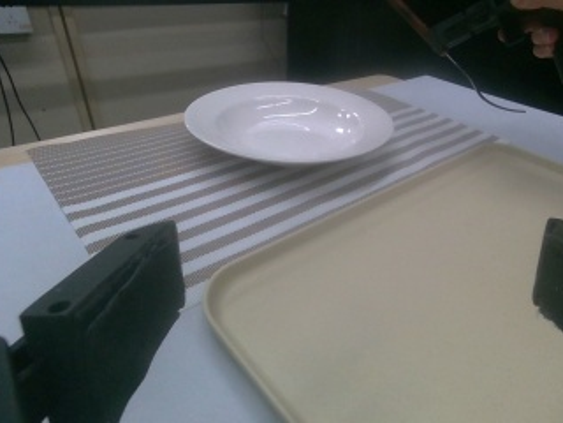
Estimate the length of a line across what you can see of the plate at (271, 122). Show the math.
True size ≈ 20.6 cm
Edge pixels: (185, 124), (391, 124)
Size in pixels = 391 - 185 = 206 px
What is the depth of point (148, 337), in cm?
7.6
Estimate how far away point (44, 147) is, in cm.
38.0
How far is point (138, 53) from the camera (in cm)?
137.9
